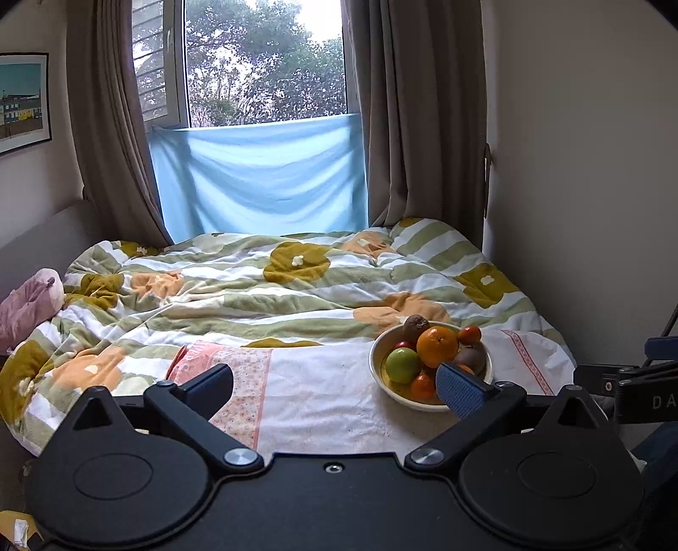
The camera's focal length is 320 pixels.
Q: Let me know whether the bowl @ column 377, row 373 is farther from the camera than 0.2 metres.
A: Yep
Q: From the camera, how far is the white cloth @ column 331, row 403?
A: That's 44.5 centimetres.
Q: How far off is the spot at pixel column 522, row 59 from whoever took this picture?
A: About 84.6 centimetres.
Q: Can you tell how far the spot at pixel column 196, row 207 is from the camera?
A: 158.9 centimetres from the camera.
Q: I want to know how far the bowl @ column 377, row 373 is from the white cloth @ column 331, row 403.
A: They're about 8.2 centimetres apart.
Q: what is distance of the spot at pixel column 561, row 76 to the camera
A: Close to 68.0 centimetres.
